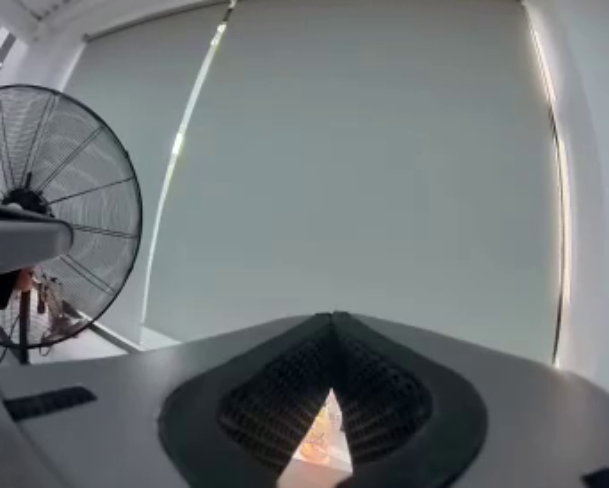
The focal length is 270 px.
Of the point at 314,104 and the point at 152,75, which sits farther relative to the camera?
the point at 152,75

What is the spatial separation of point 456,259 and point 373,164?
18.65 inches

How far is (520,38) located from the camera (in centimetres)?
79.0

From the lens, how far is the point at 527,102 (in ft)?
2.626

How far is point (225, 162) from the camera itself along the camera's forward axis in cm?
114.1

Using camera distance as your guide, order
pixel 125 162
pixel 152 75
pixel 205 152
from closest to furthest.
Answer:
pixel 125 162 < pixel 205 152 < pixel 152 75

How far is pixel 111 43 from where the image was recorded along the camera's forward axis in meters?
1.542

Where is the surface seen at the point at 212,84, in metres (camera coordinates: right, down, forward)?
(-0.498, -0.798, 1.197)

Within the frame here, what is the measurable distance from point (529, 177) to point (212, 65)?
1.625 meters

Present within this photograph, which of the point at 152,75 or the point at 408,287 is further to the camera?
the point at 152,75

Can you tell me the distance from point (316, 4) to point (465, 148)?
3.647 feet

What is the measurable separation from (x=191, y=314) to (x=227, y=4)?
69.72 inches

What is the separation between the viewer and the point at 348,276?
3.237 feet

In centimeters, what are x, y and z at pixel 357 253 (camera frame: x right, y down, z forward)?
(19.1, 3.9, 97.9)

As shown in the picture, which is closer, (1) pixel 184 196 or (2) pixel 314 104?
(2) pixel 314 104

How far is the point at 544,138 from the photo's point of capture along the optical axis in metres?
0.788

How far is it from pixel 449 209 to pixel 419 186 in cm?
14.3

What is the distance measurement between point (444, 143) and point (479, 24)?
2.384ft

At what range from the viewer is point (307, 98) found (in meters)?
1.055

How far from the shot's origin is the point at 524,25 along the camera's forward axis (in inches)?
30.64

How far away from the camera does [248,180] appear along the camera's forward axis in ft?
3.631

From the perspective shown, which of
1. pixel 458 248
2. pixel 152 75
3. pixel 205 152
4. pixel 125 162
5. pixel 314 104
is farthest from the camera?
pixel 152 75

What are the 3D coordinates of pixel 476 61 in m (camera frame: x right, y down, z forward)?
(0.767, -0.785, 0.859)
